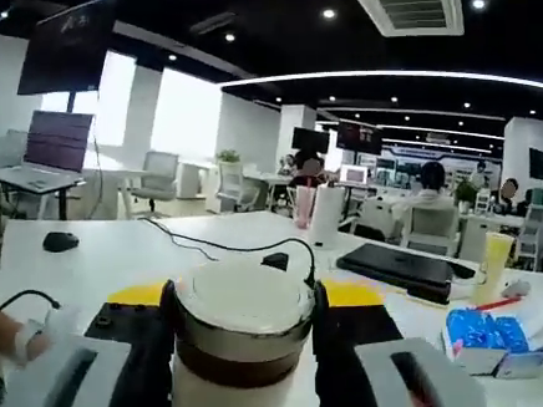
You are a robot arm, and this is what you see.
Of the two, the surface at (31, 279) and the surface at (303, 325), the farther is the surface at (31, 279).
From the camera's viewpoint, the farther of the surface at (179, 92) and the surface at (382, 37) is the surface at (179, 92).
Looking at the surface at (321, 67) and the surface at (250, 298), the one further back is the surface at (321, 67).
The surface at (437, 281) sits 0.570 meters from the camera.
